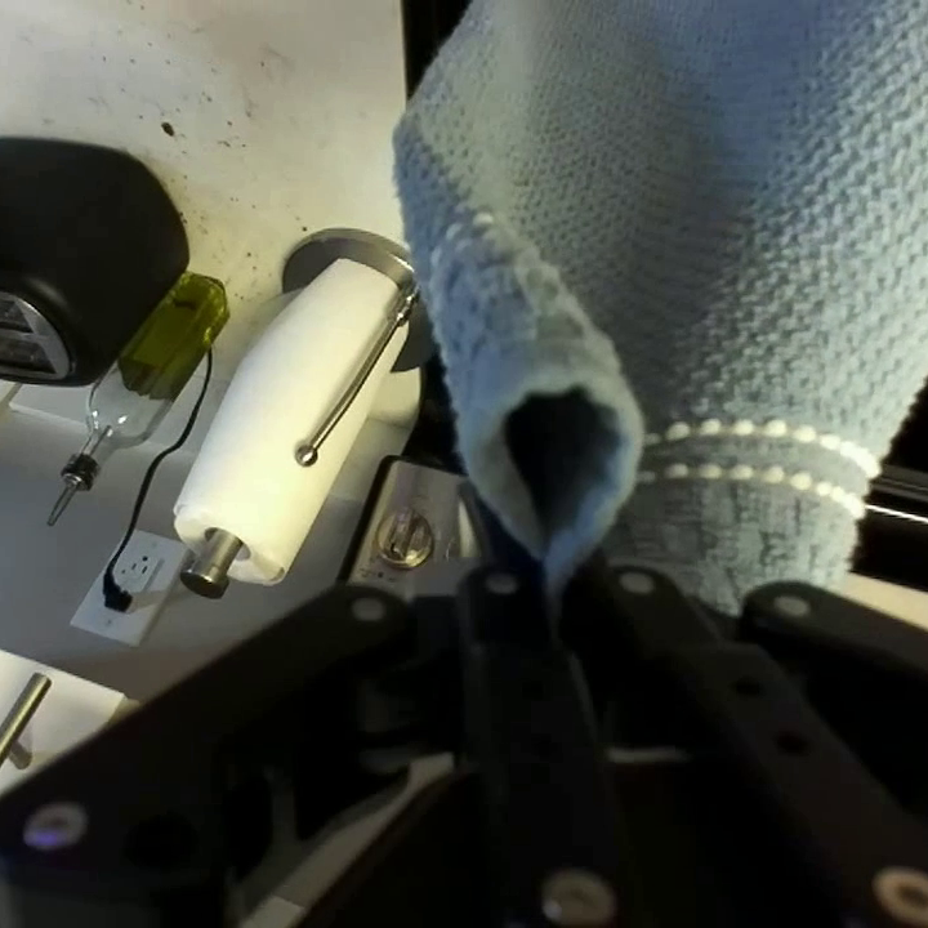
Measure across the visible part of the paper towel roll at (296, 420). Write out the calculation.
Real size: about 11.5 cm
Endpoints: (229, 387), (349, 447)
Apparent size = sqrt((349 - 229)^2 + (447 - 387)^2) = 134 px
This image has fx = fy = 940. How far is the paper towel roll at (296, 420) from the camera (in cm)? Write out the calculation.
Depth = focal length * real size / apparent size = 940 * 11.5 / 134 = 80.7 cm
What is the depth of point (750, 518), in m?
0.165
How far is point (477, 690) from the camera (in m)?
0.098
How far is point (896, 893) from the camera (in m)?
0.069
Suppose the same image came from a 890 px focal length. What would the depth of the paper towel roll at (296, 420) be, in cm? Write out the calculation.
Depth = focal length * real size / apparent size = 890 * 11.5 / 134 = 76.4 cm
